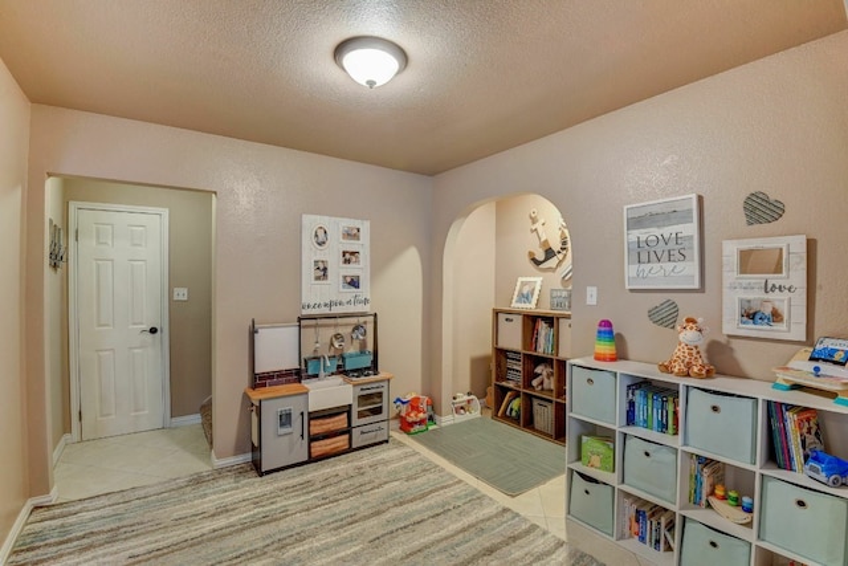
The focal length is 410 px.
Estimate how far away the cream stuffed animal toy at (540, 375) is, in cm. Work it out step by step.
Edge pixels: (542, 363), (542, 390)
Physical size ≈ 25.2 cm
Size in the image = 390 - 363 = 27 px
Depth = focal length · physical size / size in the image = 410 · 25.2 / 27 = 382.7 cm
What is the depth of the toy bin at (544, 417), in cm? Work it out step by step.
Edge pixels: (534, 398), (551, 436)
Physical size ≈ 37.5 cm
Size in the image = √((551 - 534)² + (436 - 398)²) = 42 px
Depth = focal length · physical size / size in the image = 410 · 37.5 / 42 = 366.1 cm
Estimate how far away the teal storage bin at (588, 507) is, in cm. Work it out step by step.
Edge pixels: (573, 470), (611, 536)
Physical size ≈ 40.4 cm
Size in the image = √((611 - 573)² + (536 - 470)²) = 76 px
Depth = focal length · physical size / size in the image = 410 · 40.4 / 76 = 217.9 cm
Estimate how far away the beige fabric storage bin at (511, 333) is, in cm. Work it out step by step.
Edge pixels: (509, 313), (509, 349)
Physical size ≈ 34.4 cm
Size in the image = 349 - 313 = 36 px
Depth = focal length · physical size / size in the image = 410 · 34.4 / 36 = 391.8 cm
